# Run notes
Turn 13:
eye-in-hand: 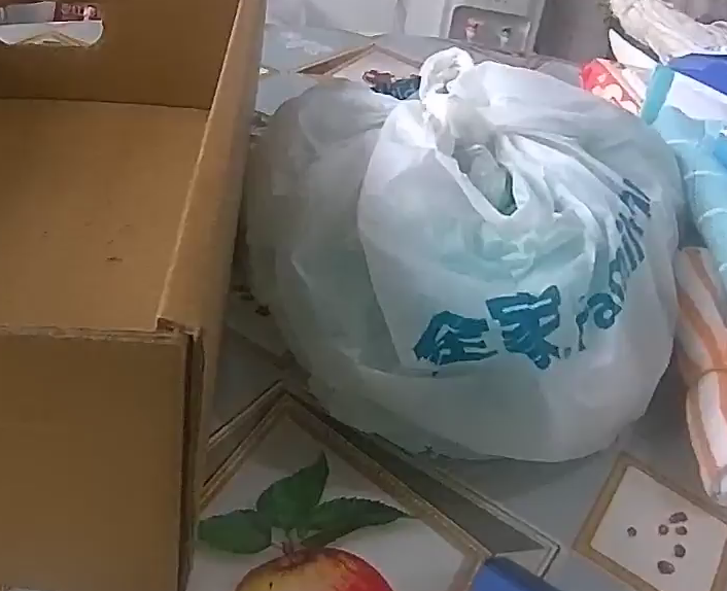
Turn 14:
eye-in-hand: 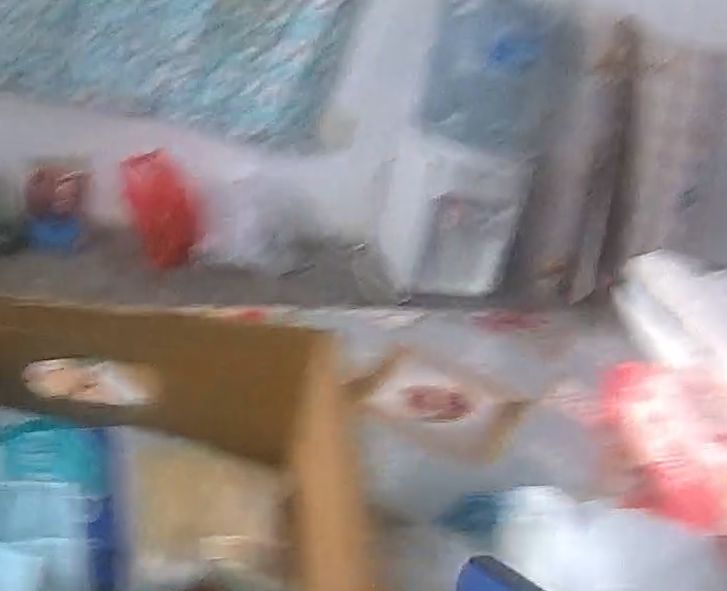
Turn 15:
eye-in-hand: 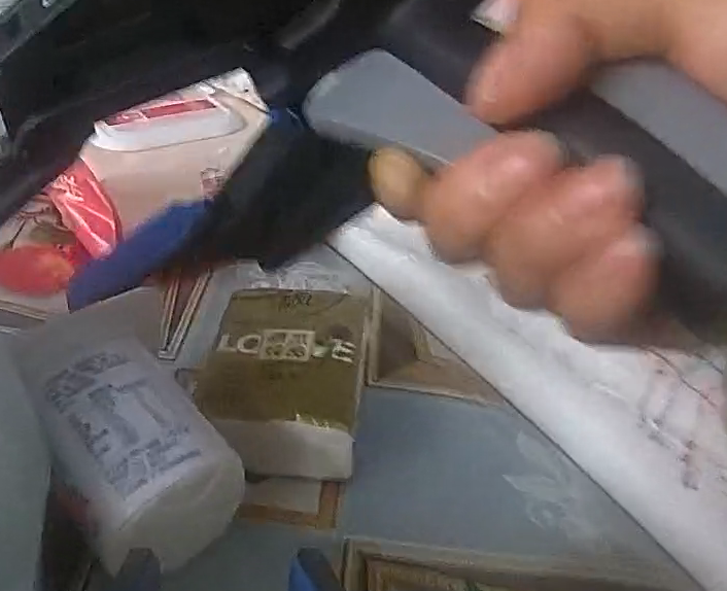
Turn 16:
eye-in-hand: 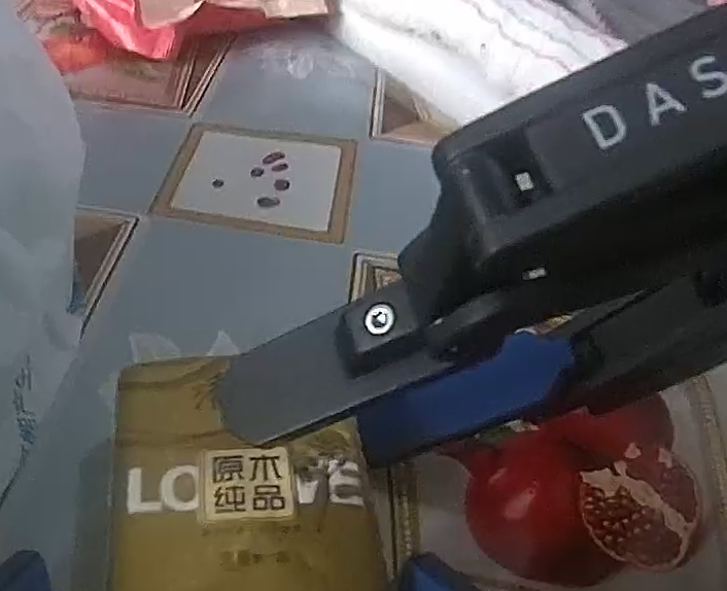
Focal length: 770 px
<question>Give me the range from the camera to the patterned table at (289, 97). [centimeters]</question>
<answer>~32.4 cm.</answer>
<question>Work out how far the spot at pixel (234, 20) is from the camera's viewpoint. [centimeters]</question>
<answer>~35.2 cm.</answer>
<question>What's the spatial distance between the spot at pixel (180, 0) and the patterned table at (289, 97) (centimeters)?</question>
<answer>~7.5 cm.</answer>
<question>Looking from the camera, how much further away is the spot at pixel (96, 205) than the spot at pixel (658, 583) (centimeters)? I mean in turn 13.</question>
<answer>~13.7 cm.</answer>
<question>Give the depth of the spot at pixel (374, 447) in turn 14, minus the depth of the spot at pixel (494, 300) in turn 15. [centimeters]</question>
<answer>27.0 cm.</answer>
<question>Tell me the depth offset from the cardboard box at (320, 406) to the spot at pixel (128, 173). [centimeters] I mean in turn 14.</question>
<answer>~126.9 cm.</answer>
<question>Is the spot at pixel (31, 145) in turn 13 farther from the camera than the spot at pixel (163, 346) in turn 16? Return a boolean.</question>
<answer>True</answer>
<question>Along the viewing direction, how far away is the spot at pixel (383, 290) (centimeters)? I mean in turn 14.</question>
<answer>~187.8 cm.</answer>
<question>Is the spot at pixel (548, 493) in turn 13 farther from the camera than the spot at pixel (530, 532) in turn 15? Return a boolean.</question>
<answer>True</answer>
